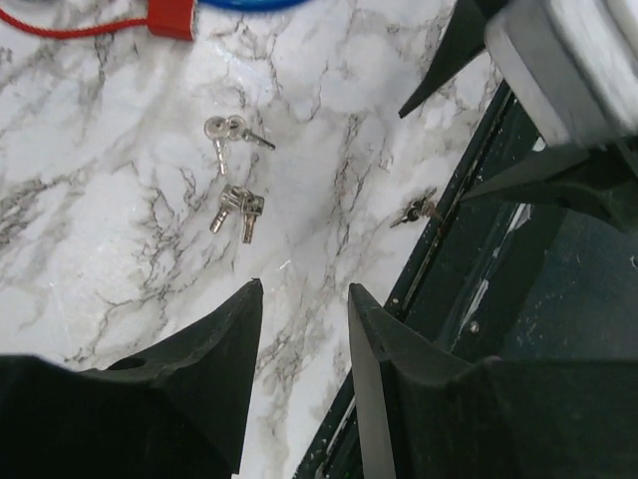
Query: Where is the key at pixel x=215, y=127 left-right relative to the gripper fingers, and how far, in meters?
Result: 0.078 to the left
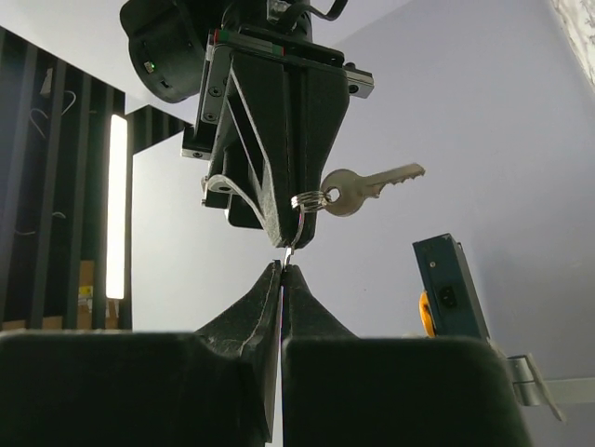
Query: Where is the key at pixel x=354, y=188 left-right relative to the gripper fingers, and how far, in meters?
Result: 0.025 to the right
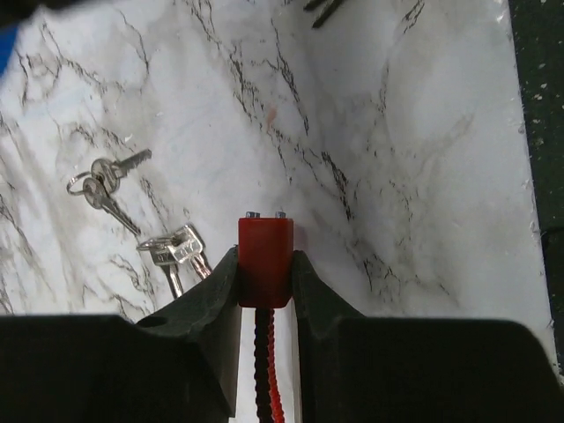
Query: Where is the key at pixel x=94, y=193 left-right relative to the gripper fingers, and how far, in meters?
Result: 0.104 to the left
